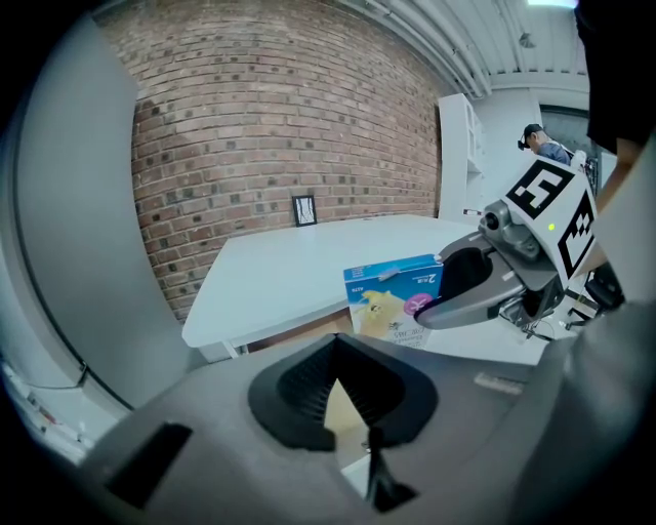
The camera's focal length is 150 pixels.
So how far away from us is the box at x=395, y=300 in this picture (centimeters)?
13.2 cm

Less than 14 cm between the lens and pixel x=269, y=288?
Nope

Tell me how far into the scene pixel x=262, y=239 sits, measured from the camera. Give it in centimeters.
57.5 cm

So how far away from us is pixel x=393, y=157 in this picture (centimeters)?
92.8 cm

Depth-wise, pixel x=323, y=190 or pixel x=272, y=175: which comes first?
Pixel x=272, y=175

